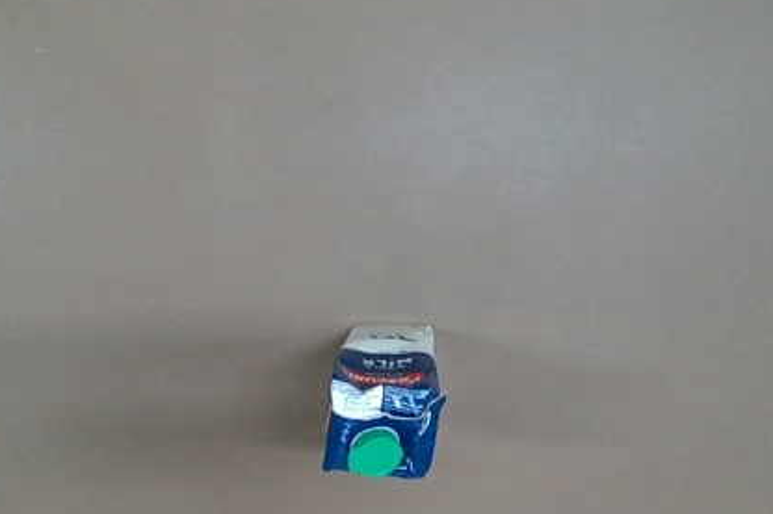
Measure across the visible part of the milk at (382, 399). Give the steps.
Actual span ≈ 7.3 cm
Edge pixels: (330, 395), (443, 405)
Apparent span = sqrt((443 - 330)^2 + (405 - 395)^2) = 113 px
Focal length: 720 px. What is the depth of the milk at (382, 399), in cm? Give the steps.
Depth = focal length * actual span / apparent span = 720 * 7.3 / 113 = 46.5 cm
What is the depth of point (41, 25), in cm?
62.2
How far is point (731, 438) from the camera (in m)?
0.644
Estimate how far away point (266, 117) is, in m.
0.625
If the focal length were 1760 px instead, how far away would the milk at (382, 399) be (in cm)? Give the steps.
Depth = focal length * actual span / apparent span = 1760 * 7.3 / 113 = 113.7 cm
